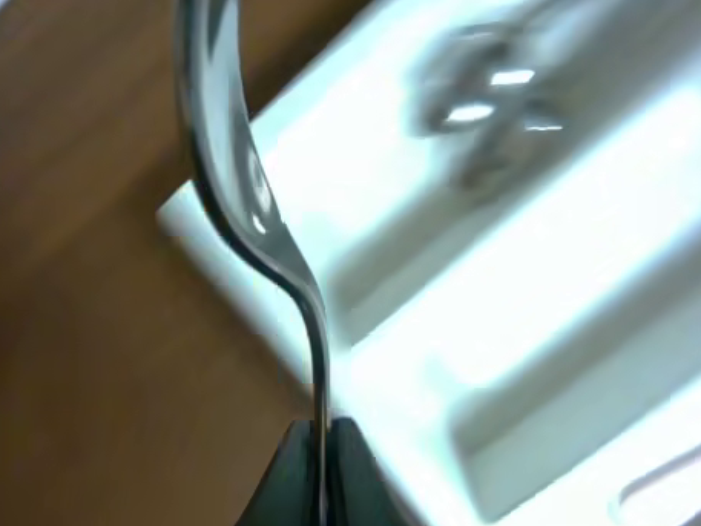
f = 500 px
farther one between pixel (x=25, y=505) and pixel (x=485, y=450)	pixel (x=25, y=505)
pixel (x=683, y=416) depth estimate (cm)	26
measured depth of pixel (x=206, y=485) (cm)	30
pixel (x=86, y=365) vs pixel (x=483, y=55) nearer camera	pixel (x=483, y=55)
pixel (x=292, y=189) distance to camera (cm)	29
